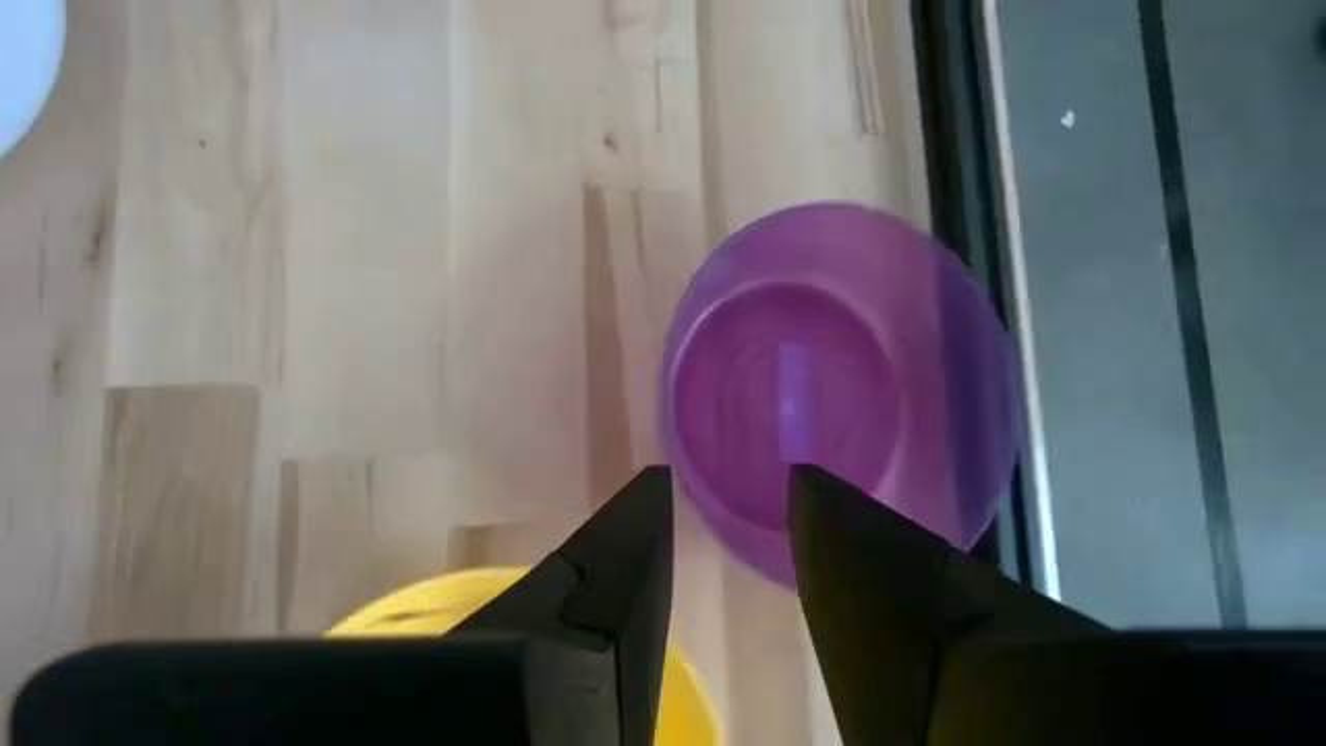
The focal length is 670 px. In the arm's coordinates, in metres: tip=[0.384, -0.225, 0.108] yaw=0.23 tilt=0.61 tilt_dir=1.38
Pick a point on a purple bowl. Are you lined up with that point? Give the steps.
Purple bowl: pixel (840, 394)
Going straight down, the gripper lands at: (605, 495)
Error right in the image ~ 0.086 m
Error up in the image ~ 0.036 m
Image right, in the arm's axes = (cos(yaw), sin(yaw)) = (cos(0.23), sin(0.23)) = (0.974, 0.228)
Image up, in the arm's axes = (-sin(yaw), cos(yaw)) = (-0.228, 0.974)
Move = error right * image right + error up * image up = 0.086 * (0.974, 0.228) + 0.036 * (-0.228, 0.974) = (0.076, 0.055) m
Target = tip + move = (0.384, -0.225) + (0.076, 0.055) = (0.460, -0.170) m
Length of the move = sqrt(0.076**2 + 0.055**2) = 0.094 m
Lined up (within 0.02 m)? 0.094 >= 0.02, so no
